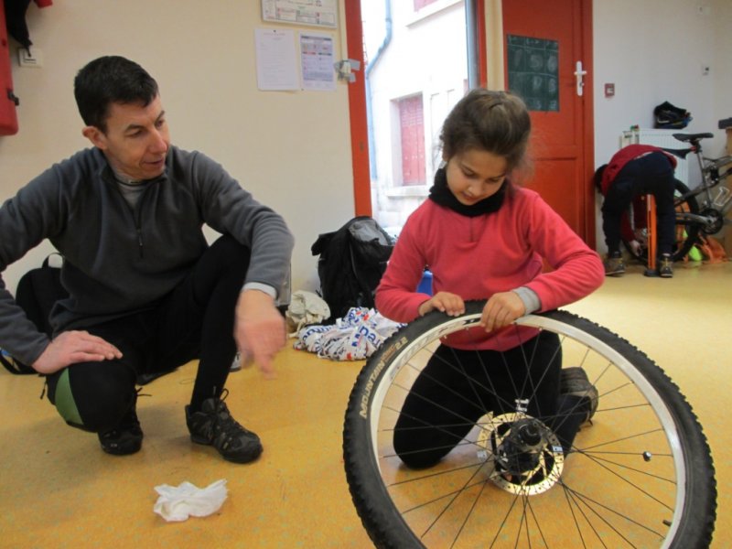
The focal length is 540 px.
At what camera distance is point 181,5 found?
2531mm

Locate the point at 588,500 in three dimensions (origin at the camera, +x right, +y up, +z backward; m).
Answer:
(0.44, -0.45, -1.06)

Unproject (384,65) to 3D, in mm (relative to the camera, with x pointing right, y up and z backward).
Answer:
(197, 2196, -5637)

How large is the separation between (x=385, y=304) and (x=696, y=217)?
3.63 meters

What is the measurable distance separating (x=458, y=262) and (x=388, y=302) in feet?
0.57

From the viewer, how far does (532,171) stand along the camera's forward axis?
1.11m

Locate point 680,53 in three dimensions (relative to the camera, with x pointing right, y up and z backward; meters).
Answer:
(2.64, 1.85, -4.50)

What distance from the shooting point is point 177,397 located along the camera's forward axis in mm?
1776

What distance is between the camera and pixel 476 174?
1.03 m

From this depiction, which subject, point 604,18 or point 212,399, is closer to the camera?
point 212,399

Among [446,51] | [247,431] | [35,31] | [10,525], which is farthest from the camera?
[446,51]

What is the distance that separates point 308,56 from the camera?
2844 millimetres

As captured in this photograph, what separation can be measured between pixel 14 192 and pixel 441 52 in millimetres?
3735

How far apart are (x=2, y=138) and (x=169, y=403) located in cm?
142

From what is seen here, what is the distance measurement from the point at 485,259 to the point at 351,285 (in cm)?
158

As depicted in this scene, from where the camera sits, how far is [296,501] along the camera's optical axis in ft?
3.60

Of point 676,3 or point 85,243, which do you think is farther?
point 676,3

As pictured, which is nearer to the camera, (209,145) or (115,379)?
(115,379)

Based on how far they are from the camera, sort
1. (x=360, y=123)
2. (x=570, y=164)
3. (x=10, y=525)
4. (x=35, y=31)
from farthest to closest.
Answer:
(x=570, y=164) → (x=360, y=123) → (x=35, y=31) → (x=10, y=525)

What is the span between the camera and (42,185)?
1.17 metres

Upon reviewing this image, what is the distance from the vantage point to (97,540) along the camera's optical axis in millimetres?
1010

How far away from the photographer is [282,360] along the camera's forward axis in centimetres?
214

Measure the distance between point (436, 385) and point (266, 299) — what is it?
1.60ft
